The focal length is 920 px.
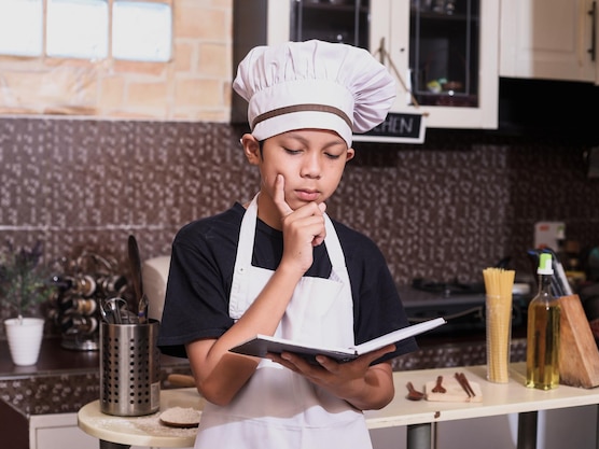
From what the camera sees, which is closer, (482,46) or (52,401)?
(52,401)

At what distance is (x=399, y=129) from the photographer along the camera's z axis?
2.90 m

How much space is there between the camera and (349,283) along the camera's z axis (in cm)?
154

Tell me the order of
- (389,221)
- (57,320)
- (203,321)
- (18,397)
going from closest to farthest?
(203,321) → (18,397) → (57,320) → (389,221)

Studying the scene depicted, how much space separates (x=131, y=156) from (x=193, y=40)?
0.42 meters

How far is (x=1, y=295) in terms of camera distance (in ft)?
8.94

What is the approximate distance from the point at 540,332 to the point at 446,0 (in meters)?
1.30

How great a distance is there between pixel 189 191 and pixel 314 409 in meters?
1.56

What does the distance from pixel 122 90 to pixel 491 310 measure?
53.3 inches

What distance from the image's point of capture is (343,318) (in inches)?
59.8

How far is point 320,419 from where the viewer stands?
150cm

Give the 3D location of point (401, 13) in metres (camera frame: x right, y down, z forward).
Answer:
(0.32, -0.66, 2.86)

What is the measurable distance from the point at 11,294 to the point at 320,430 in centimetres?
138

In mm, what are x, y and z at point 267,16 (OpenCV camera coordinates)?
(-92, -602, 2672)

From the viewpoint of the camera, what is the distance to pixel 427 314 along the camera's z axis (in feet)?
9.31

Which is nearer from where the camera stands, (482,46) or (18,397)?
(18,397)

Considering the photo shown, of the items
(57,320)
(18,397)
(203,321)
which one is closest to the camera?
(203,321)

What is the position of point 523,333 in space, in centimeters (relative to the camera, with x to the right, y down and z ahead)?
(72, 35, 297)

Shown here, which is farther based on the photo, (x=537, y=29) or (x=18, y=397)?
(x=537, y=29)

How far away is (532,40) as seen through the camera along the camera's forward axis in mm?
3036

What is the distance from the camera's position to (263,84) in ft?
4.82

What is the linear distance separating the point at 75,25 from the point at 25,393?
1.12 meters

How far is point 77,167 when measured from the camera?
2.81 m
